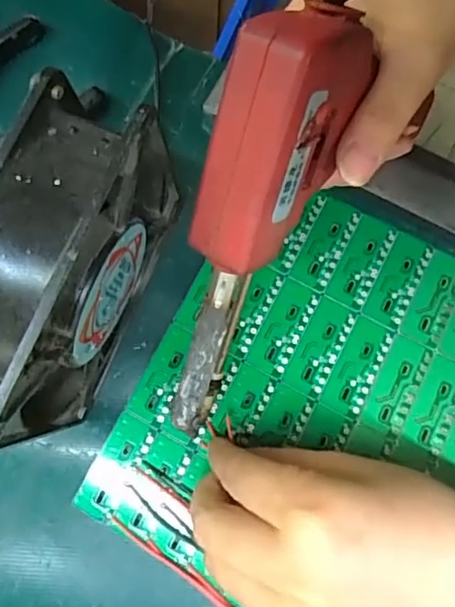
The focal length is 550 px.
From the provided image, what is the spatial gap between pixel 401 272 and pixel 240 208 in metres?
0.133

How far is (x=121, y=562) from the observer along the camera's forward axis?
268 millimetres

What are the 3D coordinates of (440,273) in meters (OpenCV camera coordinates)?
(0.107, -0.018, 0.281)

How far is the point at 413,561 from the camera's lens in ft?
0.663

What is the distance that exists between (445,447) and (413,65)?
175 millimetres

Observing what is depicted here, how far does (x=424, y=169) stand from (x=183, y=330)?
0.150 metres

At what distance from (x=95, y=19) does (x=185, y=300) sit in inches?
6.86

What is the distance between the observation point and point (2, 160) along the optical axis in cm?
17.3

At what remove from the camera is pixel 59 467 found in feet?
0.903

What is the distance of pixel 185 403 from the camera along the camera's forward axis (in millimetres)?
236

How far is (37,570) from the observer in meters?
0.271

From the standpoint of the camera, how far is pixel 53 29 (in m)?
0.302

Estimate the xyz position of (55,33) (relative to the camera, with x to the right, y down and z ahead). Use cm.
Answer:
(-10.0, -15.9, 30.2)

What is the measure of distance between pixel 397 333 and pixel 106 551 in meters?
0.171

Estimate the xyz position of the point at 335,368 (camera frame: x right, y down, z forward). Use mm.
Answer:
(52, 29, 277)

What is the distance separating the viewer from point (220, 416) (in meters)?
0.274

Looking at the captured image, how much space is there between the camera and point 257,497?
0.694ft

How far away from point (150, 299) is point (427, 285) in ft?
0.458
